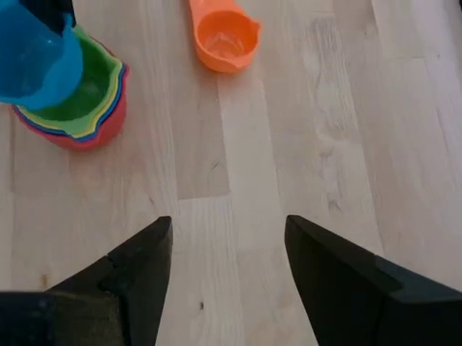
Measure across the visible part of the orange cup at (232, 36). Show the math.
Physical span ≈ 6.0 cm
Opposite edges: (194, 36), (259, 36)
Apparent span = 259 − 194 = 65 px
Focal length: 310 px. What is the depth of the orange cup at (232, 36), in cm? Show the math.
Distance = focal length × physical span ÷ apparent span = 310 × 6.0 ÷ 65 = 28.6 cm
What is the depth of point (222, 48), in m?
0.31
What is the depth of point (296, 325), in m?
0.27
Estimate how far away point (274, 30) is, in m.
0.33
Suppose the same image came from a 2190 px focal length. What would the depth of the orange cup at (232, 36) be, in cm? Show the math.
Distance = focal length × physical span ÷ apparent span = 2190 × 6.0 ÷ 65 = 202.2 cm
